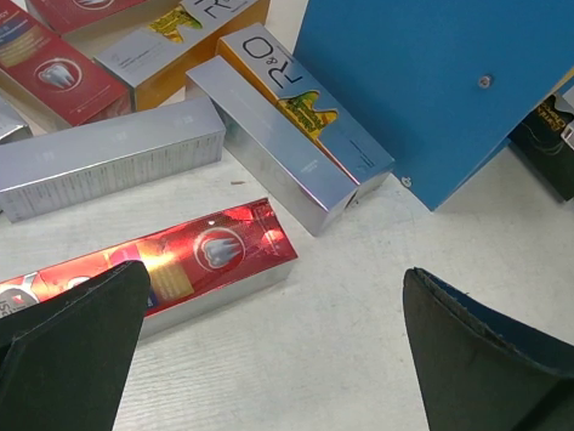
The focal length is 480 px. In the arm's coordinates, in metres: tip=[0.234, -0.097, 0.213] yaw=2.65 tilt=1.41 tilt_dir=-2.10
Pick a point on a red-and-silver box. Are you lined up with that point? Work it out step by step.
Red-and-silver box: pixel (94, 6)
Spot straight below the gripper: (218, 391)
Offset right in the picture ≈ -0.137 m
Offset up in the picture ≈ 0.303 m
Picture right, in the arm's axes = (cos(yaw), sin(yaw)) = (cos(2.65), sin(2.65)) = (-0.882, 0.472)
Picture up, in the arm's axes = (-sin(yaw), cos(yaw)) = (-0.472, -0.882)
Move = offset right × picture right + offset up × picture up = -0.137 × (-0.882, 0.472) + 0.303 × (-0.472, -0.882) = (-0.022, -0.332) m
Target = tip + move = (0.234, -0.097) + (-0.022, -0.332) = (0.212, -0.429) m
Length of the move = √((-0.022)² + (-0.332)²) = 0.333 m
Lined up (within 0.02 m)? 0.333 ≥ 0.02, so no
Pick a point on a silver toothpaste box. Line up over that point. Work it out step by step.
Silver toothpaste box: pixel (43, 174)
Spot straight below the gripper: (218, 391)
Offset right in the picture ≈ -0.134 m
Offset up in the picture ≈ 0.127 m
Picture right, in the arm's axes = (cos(yaw), sin(yaw)) = (cos(2.65), sin(2.65)) = (-0.882, 0.472)
Picture up, in the arm's axes = (-sin(yaw), cos(yaw)) = (-0.472, -0.882)
Move = offset right × picture right + offset up × picture up = -0.134 × (-0.882, 0.472) + 0.127 × (-0.472, -0.882) = (0.058, -0.175) m
Target = tip + move = (0.234, -0.097) + (0.058, -0.175) = (0.292, -0.272) m
Length of the move = √(0.058² + (-0.175)²) = 0.184 m
Lined up before the move (within 0.02 m)? 0.184 ≥ 0.02, so no
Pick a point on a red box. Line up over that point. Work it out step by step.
Red box: pixel (54, 83)
Spot straight below the gripper: (218, 391)
Offset right in the picture ≈ -0.149 m
Offset up in the picture ≈ 0.212 m
Picture right, in the arm's axes = (cos(yaw), sin(yaw)) = (cos(2.65), sin(2.65)) = (-0.882, 0.472)
Picture up, in the arm's axes = (-sin(yaw), cos(yaw)) = (-0.472, -0.882)
Move = offset right × picture right + offset up × picture up = -0.149 × (-0.882, 0.472) + 0.212 × (-0.472, -0.882) = (0.031, -0.257) m
Target = tip + move = (0.234, -0.097) + (0.031, -0.257) = (0.265, -0.354) m
Length of the move = √(0.031² + (-0.257)²) = 0.259 m
Lined up before the move (within 0.02 m)? 0.259 ≥ 0.02, so no
